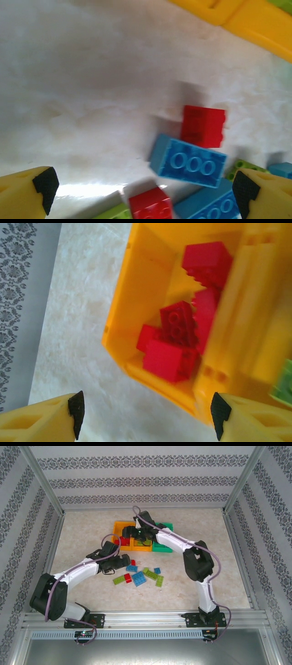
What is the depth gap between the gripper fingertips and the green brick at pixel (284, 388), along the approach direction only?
Around 0.03 m to go.
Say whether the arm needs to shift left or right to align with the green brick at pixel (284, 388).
I'm going with right.
